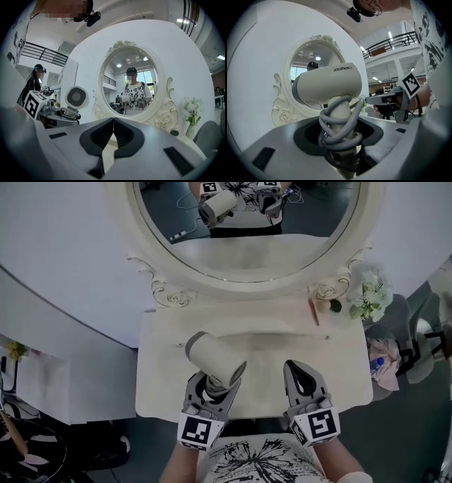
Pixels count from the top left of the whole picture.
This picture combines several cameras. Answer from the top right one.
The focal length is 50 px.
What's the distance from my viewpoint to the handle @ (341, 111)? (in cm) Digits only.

8.3

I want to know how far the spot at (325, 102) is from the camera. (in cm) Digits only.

10.7

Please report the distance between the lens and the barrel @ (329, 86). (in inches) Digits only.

3.7

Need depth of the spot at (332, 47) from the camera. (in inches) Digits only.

17.2

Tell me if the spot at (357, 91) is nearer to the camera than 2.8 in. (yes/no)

no

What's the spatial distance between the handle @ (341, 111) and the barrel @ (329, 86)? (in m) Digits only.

0.048

